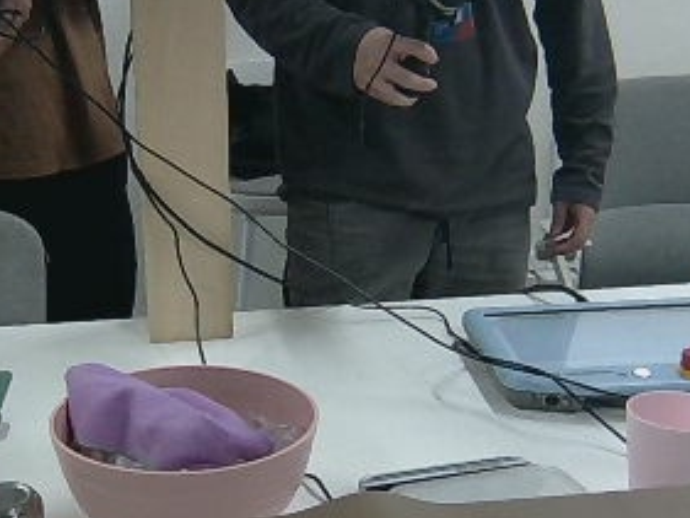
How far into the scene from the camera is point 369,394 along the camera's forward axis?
1.11m

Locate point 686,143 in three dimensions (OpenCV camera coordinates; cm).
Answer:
(65.6, -22.0, 233.7)

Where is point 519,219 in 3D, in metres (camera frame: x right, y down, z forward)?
(0.237, -0.052, 1.620)

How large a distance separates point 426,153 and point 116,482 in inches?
34.50

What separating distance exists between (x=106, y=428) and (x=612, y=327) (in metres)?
0.61

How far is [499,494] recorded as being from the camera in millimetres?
838

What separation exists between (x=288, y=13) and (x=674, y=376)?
2.091 ft

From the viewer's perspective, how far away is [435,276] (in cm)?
161.5

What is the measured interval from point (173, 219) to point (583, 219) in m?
0.67

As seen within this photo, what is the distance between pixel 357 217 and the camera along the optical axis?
60.79 inches

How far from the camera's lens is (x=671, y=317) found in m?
1.24

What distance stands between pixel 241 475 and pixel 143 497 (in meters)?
0.07

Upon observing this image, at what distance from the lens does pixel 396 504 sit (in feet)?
2.19

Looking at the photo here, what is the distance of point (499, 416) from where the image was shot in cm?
106.3

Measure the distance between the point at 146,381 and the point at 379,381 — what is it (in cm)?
31.5

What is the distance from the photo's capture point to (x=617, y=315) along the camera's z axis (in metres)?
1.25

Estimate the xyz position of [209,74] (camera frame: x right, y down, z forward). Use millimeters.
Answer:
(-140, -189, 1185)

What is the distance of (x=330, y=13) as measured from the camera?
1.39 metres
